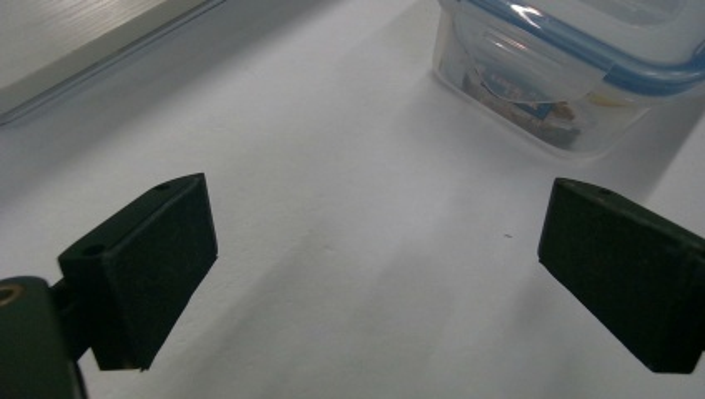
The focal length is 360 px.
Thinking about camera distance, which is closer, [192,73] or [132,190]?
[132,190]

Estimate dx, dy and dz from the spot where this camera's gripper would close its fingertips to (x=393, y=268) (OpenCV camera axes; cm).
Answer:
(0.4, 2.2, 1.5)

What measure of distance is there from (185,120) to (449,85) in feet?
0.40

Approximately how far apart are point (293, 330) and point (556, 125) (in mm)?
124

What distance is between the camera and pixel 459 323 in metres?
0.12

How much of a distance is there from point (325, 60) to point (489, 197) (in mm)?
102

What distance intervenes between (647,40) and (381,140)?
9.1 cm

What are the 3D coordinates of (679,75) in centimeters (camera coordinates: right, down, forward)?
(9.1, -3.5, 10.0)

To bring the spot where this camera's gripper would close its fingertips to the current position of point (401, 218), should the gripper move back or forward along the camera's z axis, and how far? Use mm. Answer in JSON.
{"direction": "forward", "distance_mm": 24}

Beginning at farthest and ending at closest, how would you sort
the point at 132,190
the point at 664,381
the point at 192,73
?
1. the point at 192,73
2. the point at 132,190
3. the point at 664,381

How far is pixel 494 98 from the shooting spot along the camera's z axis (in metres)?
0.15

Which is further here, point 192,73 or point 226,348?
point 192,73

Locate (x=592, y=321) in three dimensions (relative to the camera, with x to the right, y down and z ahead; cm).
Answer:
(7.8, 4.0, 11.7)

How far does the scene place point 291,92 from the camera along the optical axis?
167 millimetres

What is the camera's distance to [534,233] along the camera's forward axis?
5.20 inches

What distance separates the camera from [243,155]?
0.15 metres

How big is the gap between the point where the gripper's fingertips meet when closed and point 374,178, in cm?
3.4

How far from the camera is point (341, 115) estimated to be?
0.525ft

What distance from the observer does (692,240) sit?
6.1 centimetres

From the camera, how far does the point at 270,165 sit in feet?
0.48

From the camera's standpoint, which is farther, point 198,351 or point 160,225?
point 198,351

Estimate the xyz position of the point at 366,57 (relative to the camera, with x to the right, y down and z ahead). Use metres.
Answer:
(0.007, -0.070, 0.177)

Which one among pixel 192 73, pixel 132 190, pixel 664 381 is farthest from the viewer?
pixel 192 73

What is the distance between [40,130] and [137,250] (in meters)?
0.14

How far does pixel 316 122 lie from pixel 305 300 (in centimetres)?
7.7

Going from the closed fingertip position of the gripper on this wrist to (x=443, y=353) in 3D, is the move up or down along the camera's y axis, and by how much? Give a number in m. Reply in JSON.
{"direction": "down", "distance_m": 0.046}

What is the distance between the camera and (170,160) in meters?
0.15
